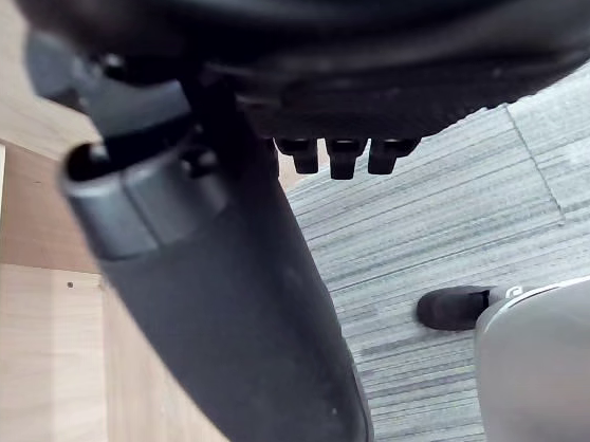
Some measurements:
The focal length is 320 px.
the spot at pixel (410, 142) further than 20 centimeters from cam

no

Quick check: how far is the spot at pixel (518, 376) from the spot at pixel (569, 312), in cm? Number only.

3.1

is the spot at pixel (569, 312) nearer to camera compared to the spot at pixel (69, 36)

no

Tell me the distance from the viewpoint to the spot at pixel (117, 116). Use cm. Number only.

5.4

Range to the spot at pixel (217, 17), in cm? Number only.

4.5

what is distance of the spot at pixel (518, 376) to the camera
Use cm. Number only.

11.9

